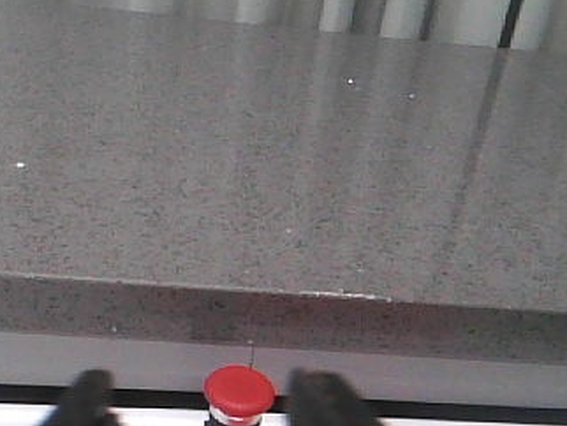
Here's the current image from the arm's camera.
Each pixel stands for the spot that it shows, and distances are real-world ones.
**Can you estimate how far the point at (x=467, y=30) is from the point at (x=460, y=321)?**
Just about 28.3 in.

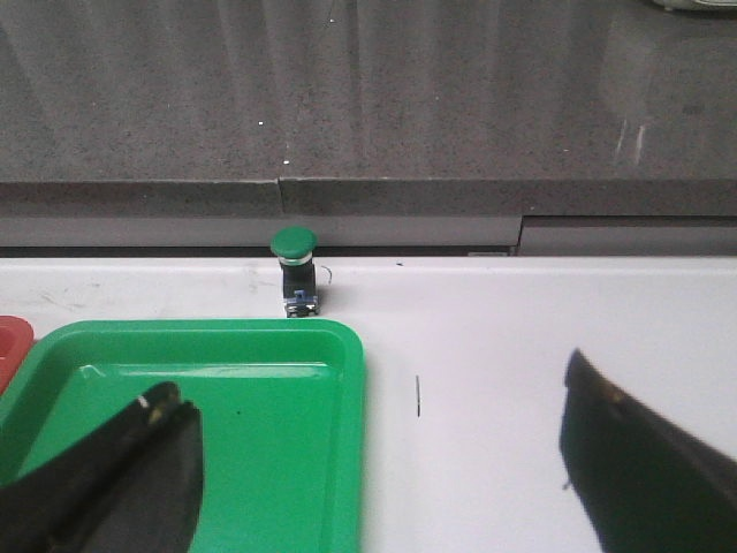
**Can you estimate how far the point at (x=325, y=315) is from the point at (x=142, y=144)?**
Just about 9.9 in.

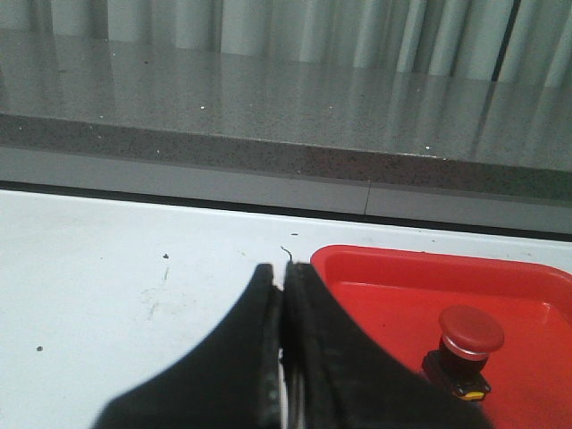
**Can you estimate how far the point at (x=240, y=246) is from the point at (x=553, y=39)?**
Just about 40.9 in.

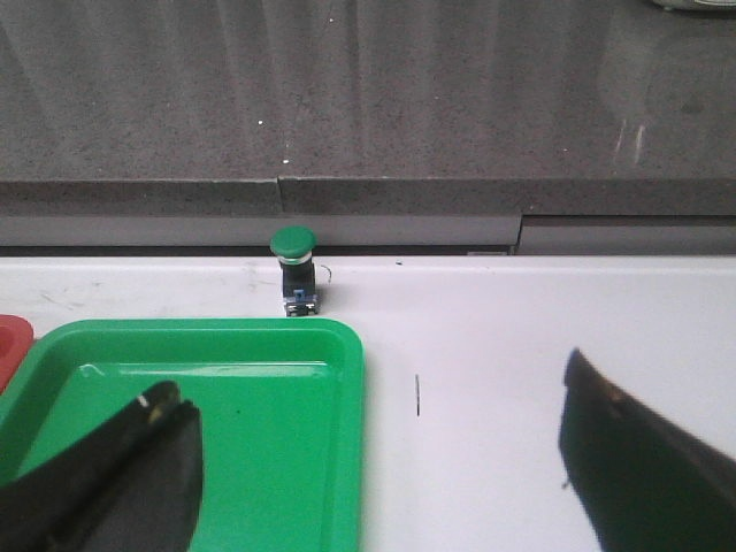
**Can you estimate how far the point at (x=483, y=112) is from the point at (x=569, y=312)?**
Just about 9.1 in.

